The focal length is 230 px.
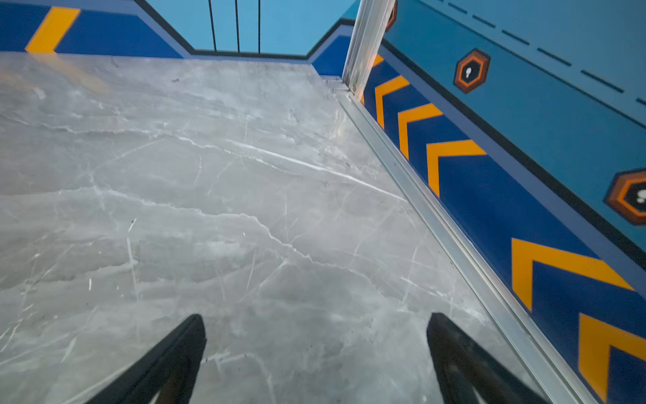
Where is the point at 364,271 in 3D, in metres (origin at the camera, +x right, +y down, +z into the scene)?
(0.044, 0.065, 0.207)

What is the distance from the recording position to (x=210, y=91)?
330 mm

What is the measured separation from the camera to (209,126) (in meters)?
0.284

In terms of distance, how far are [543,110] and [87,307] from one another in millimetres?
415

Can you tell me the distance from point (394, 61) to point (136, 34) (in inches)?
15.86

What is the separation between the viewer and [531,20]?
225 mm

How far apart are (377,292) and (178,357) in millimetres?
159

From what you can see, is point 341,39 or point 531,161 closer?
point 531,161

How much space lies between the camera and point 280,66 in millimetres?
421

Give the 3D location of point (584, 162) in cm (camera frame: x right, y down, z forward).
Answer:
(24.6, -2.8, 20.7)

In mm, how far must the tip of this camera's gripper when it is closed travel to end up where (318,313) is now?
91

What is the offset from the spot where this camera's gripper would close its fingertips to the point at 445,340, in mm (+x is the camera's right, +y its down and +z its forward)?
(48, -2, -13)

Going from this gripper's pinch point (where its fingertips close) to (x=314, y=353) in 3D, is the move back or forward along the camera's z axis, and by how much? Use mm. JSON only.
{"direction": "forward", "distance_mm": 67}

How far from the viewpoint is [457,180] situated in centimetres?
32.3

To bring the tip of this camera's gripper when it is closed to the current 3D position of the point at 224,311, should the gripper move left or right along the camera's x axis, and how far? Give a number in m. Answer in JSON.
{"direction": "left", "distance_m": 0.066}

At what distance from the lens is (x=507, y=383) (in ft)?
0.195

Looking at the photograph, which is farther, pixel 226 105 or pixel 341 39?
pixel 341 39

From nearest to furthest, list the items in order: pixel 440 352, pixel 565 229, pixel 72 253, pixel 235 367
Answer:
pixel 440 352 < pixel 235 367 < pixel 72 253 < pixel 565 229

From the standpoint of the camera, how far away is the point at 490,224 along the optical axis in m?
0.289

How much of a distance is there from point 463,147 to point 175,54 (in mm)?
452

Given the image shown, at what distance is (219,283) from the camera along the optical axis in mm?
177

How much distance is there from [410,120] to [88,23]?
480 mm

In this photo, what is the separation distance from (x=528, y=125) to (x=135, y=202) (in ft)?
1.298

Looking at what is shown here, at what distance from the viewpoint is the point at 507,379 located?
0.198 feet

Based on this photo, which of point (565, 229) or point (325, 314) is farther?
point (565, 229)

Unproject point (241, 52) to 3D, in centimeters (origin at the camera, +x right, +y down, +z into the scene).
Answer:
(-12.8, -23.3, 39.3)

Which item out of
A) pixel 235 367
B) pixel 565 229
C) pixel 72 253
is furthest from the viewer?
pixel 565 229
